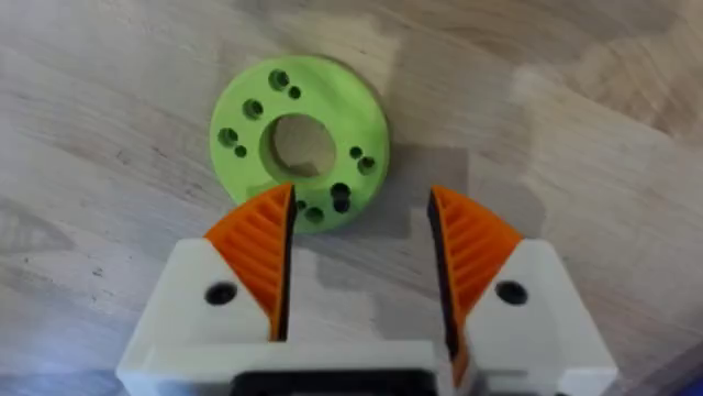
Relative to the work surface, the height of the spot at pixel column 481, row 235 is 110 millimeters.
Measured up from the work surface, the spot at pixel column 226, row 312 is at 144 millimeters.
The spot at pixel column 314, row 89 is 21 millimeters above the work surface.
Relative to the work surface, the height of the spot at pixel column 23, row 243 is 0 millimeters.
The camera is 216 millimeters above the work surface.
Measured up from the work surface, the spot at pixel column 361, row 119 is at 20 millimeters.
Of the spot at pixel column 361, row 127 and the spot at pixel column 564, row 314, the spot at pixel column 564, row 314 is higher.
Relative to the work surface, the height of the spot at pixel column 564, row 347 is 148 millimeters.
